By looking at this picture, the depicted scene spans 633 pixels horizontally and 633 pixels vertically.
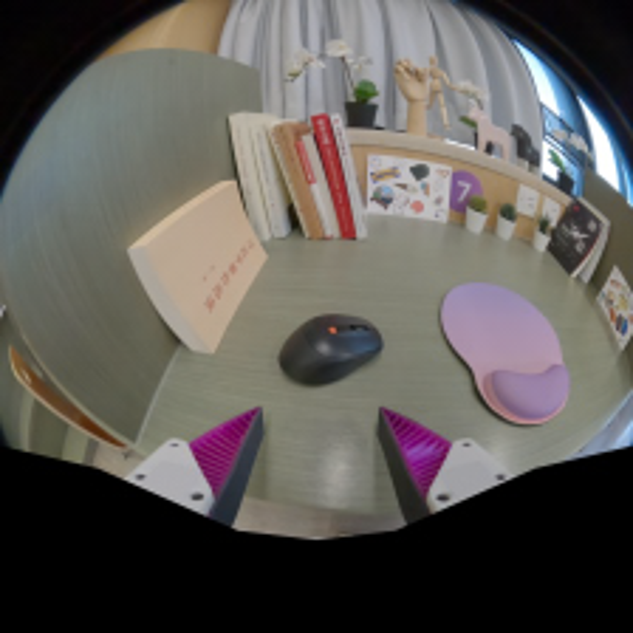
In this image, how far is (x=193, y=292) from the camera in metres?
0.252

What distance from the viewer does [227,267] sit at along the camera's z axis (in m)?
0.316

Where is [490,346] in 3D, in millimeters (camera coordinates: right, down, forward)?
(217, 38, 253)

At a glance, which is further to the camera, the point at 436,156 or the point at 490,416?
the point at 436,156

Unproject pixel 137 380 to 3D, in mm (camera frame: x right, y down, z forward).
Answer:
(-190, 68, 202)

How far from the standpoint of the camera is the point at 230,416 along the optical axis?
21.8cm

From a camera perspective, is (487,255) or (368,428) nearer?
(368,428)

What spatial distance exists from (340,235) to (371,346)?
0.283m

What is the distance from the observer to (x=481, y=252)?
428 millimetres

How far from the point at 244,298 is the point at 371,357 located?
201 mm

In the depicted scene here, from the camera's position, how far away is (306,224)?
17.46 inches

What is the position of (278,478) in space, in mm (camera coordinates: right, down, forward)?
(-33, 138, 173)

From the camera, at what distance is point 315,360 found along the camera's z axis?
22.8cm

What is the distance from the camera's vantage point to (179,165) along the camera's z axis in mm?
228

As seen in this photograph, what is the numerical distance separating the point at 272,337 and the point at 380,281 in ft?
0.590

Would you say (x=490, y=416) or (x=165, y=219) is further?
(x=165, y=219)

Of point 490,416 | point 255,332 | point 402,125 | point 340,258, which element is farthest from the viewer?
point 402,125

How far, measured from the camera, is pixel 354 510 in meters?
0.150

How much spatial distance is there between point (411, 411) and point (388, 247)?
314 mm

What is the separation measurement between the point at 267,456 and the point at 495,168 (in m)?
0.746

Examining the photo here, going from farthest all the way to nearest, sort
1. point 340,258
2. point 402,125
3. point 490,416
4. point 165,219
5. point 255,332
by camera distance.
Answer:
point 402,125, point 340,258, point 255,332, point 165,219, point 490,416

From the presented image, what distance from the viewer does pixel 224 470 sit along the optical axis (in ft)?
0.273

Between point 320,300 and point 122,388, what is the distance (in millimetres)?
268
